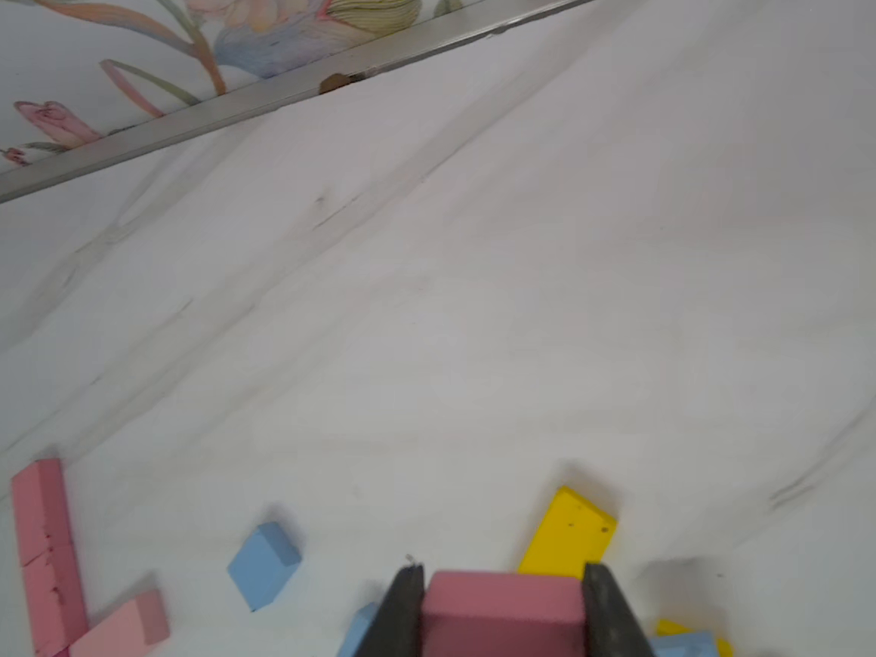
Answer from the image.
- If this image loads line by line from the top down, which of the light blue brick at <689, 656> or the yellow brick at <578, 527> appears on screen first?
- the yellow brick
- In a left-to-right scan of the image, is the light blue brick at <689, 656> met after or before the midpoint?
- after
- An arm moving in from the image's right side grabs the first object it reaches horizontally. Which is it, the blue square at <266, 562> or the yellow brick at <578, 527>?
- the yellow brick
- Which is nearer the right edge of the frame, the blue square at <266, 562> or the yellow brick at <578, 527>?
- the yellow brick
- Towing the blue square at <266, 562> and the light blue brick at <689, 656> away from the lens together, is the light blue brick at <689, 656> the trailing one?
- yes
